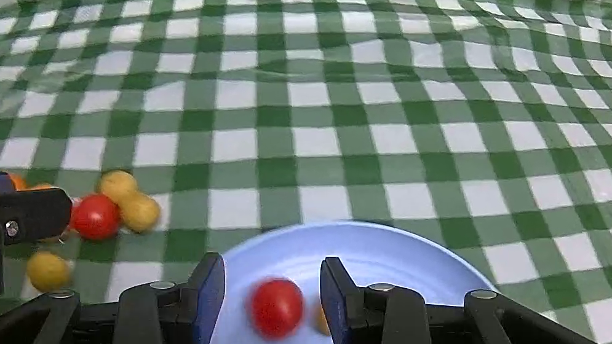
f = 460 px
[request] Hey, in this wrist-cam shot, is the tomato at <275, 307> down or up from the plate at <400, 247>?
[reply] down
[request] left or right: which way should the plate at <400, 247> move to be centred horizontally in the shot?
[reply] left
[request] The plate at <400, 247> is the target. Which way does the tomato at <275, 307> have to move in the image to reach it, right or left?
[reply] right
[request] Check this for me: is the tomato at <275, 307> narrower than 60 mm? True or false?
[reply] true
